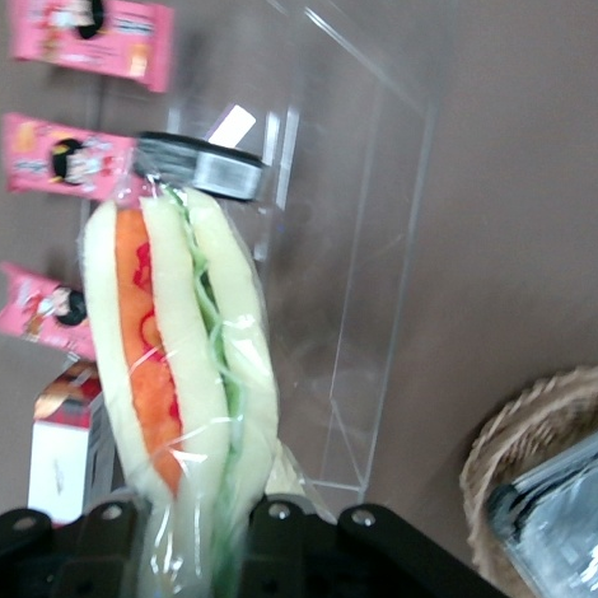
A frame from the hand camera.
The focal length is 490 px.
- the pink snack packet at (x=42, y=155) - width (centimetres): 4.8
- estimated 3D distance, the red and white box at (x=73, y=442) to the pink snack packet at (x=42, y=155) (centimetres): 20.7
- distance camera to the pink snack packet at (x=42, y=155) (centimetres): 35.5
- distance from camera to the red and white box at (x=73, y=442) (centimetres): 34.2
